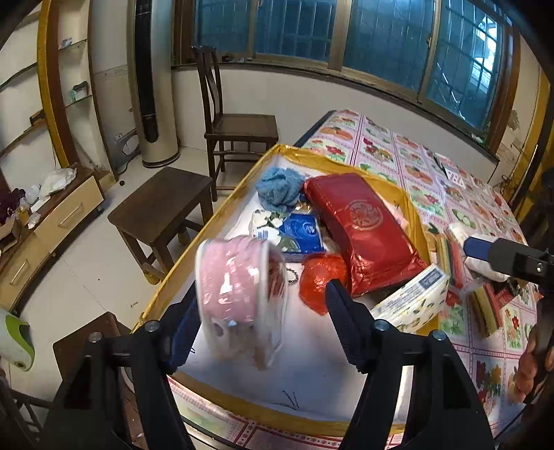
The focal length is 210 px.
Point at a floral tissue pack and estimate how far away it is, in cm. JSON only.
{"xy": [411, 299], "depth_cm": 12.5}
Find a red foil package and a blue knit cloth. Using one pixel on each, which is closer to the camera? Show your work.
Red foil package: pixel (366, 232), depth ≈ 18.0 cm
Blue knit cloth: pixel (280, 188), depth ≈ 22.7 cm
Depths: 18.0 < 22.7
Answer: red foil package
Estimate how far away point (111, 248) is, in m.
1.079
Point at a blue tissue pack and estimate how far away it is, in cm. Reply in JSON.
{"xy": [301, 233], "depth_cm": 21.0}
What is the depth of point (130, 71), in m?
1.064
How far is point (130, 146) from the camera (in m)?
1.654
